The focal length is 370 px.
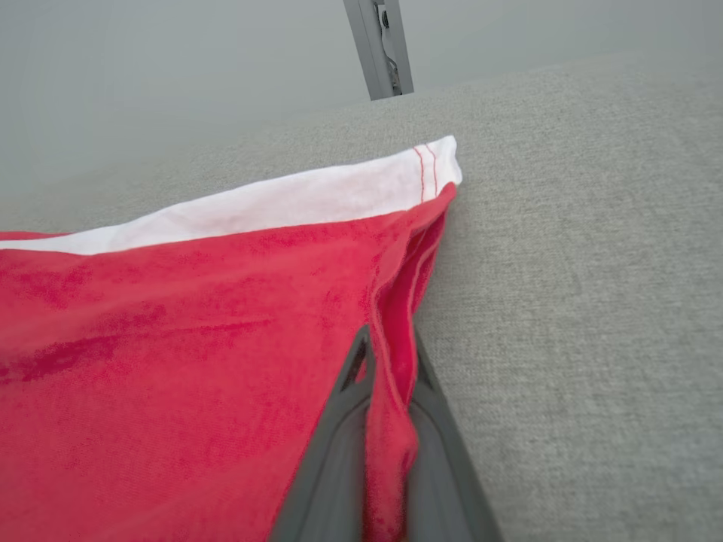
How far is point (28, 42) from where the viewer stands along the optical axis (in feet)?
1.857

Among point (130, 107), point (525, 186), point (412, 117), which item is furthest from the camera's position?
point (130, 107)

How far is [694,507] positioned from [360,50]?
0.593m

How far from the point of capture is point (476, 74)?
54.5 centimetres

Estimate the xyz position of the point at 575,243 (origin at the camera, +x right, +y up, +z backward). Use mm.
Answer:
(79, 10, -135)

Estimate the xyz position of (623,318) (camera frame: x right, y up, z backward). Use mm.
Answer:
(81, -15, -110)

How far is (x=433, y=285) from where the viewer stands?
0.139 meters

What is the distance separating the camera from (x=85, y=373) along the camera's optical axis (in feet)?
0.454

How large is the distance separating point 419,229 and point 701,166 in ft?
0.400

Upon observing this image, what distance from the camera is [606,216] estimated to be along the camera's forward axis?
140 mm

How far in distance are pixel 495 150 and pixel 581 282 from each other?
0.313 ft

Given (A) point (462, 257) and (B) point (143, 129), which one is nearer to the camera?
(A) point (462, 257)

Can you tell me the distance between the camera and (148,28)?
54.1 cm

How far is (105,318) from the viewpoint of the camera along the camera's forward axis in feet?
0.495

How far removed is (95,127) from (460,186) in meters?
0.717

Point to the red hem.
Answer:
[389,360]

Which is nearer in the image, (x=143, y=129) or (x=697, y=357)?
(x=697, y=357)

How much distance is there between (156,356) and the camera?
13.7 centimetres
